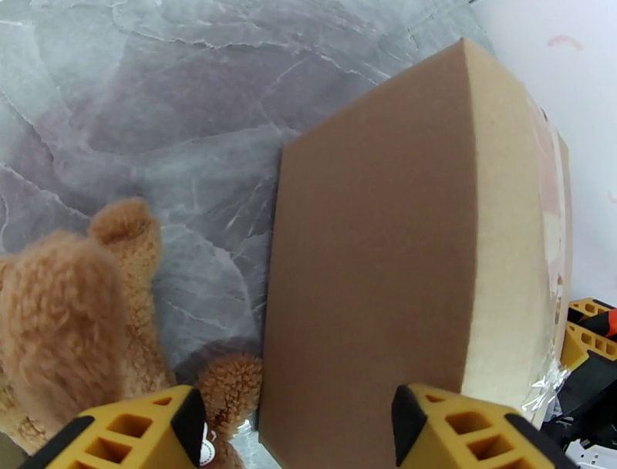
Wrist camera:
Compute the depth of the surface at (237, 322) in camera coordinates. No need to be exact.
Roughly 225 mm
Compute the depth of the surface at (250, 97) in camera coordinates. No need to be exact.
Roughly 231 mm
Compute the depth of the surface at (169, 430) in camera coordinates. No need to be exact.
Roughly 63 mm
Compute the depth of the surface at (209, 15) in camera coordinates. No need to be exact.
Roughly 214 mm
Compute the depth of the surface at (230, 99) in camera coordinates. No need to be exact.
Roughly 224 mm
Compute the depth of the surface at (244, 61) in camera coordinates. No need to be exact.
Roughly 229 mm
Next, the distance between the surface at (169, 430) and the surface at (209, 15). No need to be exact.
Roughly 285 mm
